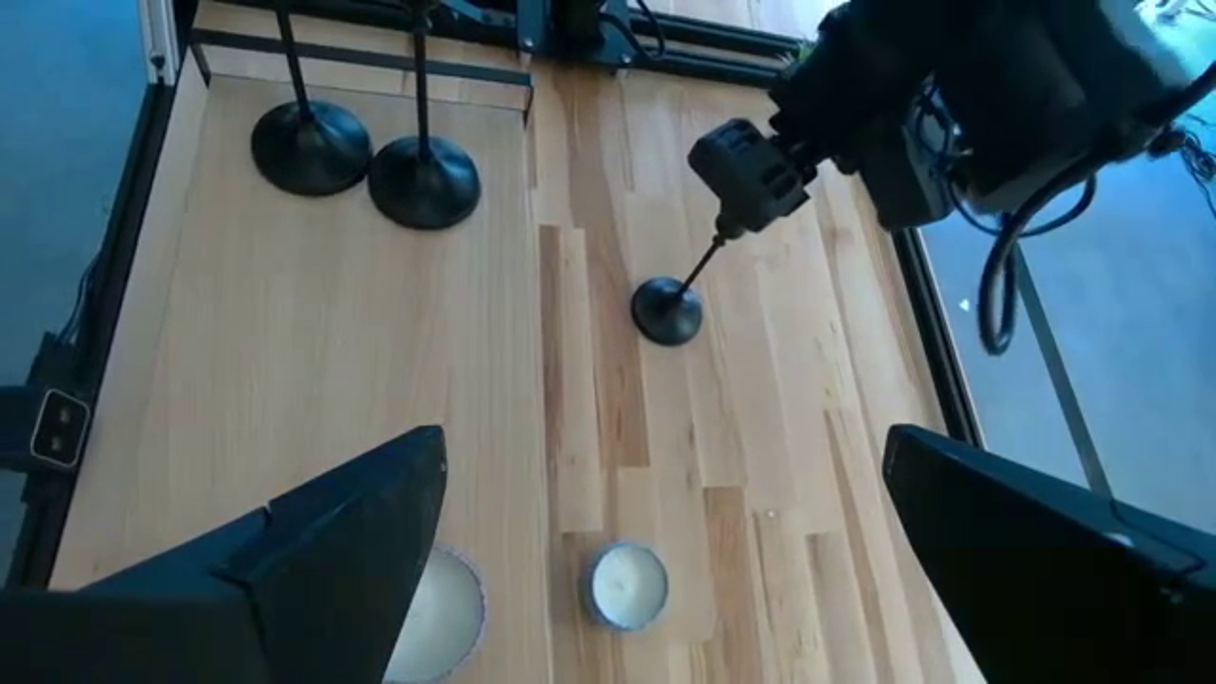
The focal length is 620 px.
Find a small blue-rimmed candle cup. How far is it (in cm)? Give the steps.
Location: (627, 570)
Edges: (606, 625), (645, 547)
Size in pixels = √((645 − 606)² + (625 − 547)²) = 87 px
True size ≈ 6.1 cm
Depth = focal length × true size ÷ size in pixels = 620 × 6.1 ÷ 87 = 43.5 cm
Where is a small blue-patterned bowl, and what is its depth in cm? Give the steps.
Location: (614, 620)
Edges: (625, 542), (625, 631)
Size in pixels = 631 − 542 = 89 px
True size ≈ 6.1 cm
Depth = focal length × true size ÷ size in pixels = 620 × 6.1 ÷ 89 = 42.5 cm
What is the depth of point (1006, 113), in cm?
24.1
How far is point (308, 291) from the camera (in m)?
0.350
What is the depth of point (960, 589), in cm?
8.7
